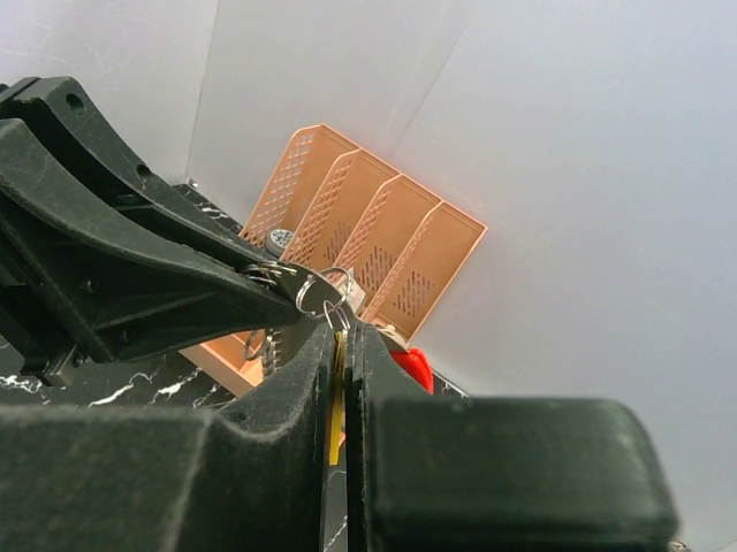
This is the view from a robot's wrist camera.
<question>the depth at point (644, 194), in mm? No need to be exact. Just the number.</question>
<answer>603</answer>
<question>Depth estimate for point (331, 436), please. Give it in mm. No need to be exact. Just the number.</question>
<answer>119</answer>
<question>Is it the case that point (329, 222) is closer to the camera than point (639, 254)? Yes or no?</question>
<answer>no</answer>
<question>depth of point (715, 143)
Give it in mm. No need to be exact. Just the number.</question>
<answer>547</answer>
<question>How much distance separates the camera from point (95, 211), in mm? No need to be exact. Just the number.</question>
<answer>153</answer>
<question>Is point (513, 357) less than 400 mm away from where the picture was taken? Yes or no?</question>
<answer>no</answer>
